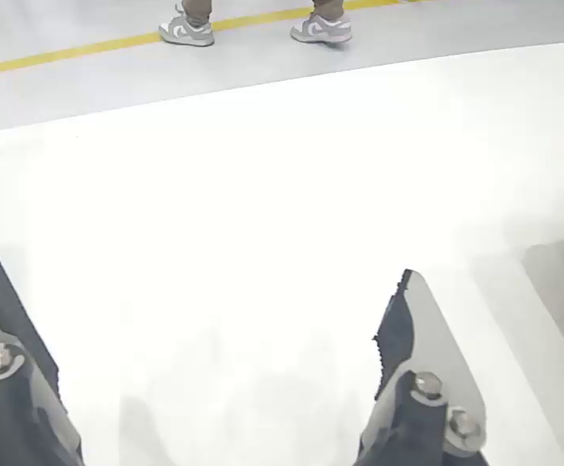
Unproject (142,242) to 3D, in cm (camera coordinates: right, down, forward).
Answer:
(-9.7, 0.7, 25.5)

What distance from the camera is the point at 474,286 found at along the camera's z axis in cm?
25.8

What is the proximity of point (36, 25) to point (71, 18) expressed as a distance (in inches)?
7.52

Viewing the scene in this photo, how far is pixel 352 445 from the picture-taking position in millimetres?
194

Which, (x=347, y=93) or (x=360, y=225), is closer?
(x=360, y=225)

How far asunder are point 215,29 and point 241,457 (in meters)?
1.895

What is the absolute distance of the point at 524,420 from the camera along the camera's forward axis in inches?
8.31

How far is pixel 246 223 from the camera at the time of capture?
272mm

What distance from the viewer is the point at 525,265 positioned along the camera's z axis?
271mm

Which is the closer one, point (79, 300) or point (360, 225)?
point (79, 300)

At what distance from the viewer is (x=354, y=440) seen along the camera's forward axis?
0.642ft

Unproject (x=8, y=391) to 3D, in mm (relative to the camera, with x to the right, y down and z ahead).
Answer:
(-54, 32, 65)

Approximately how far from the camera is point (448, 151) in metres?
0.330

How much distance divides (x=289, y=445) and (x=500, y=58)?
1.367 feet

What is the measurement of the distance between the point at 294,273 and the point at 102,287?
0.415ft

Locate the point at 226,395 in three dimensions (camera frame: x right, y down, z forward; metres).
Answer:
(-0.030, 0.089, 0.201)

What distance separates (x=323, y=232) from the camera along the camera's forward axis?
273 mm

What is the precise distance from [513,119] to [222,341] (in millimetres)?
315

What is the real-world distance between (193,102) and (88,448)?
0.961ft

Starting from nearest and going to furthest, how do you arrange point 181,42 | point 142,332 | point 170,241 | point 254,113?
point 142,332 < point 170,241 < point 254,113 < point 181,42

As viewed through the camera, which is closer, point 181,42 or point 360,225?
point 360,225

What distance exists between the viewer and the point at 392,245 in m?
0.271

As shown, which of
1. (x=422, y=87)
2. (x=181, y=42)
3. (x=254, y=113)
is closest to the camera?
(x=254, y=113)
